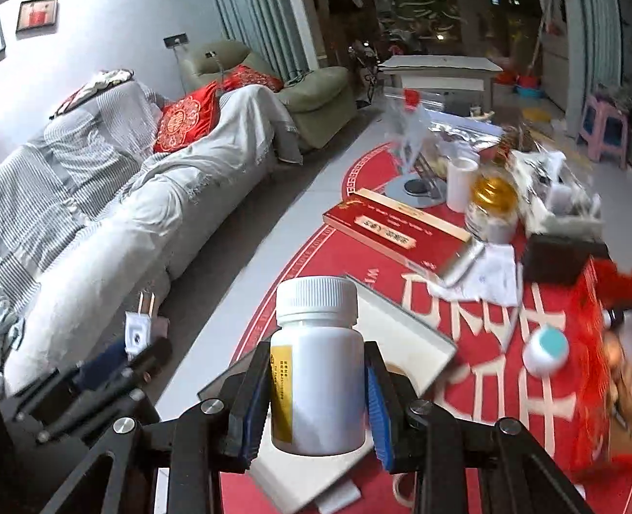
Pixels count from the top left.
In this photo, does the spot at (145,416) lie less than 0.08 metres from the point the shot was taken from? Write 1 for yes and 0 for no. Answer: 0
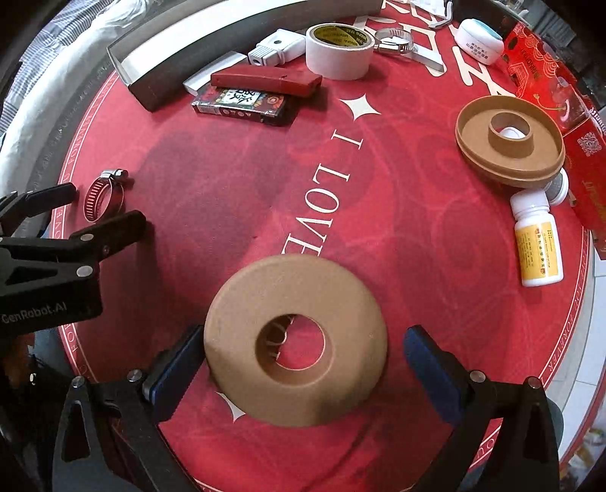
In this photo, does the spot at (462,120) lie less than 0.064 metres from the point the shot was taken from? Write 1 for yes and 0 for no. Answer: 0
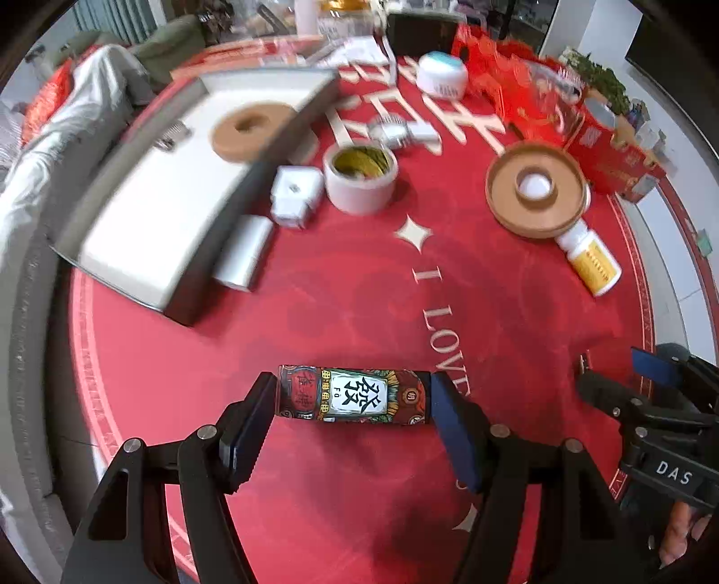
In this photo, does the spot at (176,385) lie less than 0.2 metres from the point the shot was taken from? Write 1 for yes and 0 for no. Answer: 1
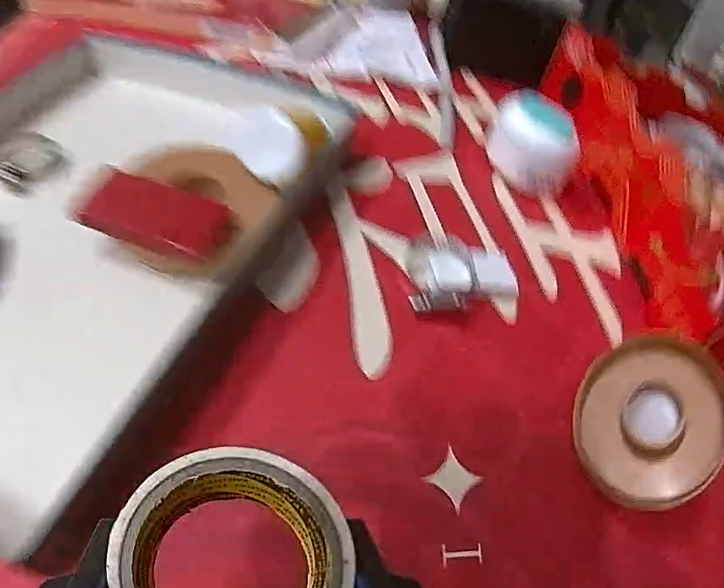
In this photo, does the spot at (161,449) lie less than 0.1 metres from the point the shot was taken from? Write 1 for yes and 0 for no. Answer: 0
